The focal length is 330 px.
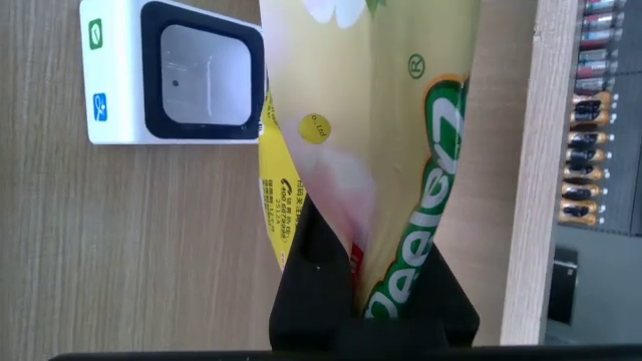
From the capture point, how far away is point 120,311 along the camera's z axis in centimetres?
26.3

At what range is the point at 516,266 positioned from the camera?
0.27 meters

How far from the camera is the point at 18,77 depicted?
0.659ft

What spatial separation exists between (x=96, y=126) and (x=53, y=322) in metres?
0.14

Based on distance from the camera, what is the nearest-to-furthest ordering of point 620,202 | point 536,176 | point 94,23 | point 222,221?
point 94,23 < point 536,176 < point 222,221 < point 620,202

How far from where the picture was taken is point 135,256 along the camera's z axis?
0.27m

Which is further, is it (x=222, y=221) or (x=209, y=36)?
(x=222, y=221)

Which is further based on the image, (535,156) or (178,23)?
(535,156)

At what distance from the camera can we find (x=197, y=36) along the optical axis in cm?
21.7

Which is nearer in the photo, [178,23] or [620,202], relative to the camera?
[178,23]

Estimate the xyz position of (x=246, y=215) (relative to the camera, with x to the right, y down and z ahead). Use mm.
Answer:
(-75, 37, 342)

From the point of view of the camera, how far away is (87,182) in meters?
0.23

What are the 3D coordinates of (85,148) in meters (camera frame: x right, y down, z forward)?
(-0.165, -0.022, 0.231)

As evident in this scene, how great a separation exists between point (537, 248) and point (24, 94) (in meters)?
0.38

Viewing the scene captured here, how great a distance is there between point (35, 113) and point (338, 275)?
0.780 feet

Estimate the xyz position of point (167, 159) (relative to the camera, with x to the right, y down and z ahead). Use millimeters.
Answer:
(-127, -17, 273)

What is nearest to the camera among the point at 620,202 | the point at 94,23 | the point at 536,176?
the point at 94,23

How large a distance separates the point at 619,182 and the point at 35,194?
2.35m

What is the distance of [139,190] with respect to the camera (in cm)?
26.2

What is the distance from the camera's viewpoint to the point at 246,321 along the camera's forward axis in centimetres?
36.2

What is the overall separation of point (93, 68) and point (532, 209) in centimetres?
33.2

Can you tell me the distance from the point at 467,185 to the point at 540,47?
0.17m

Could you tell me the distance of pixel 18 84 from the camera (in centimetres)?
20.1
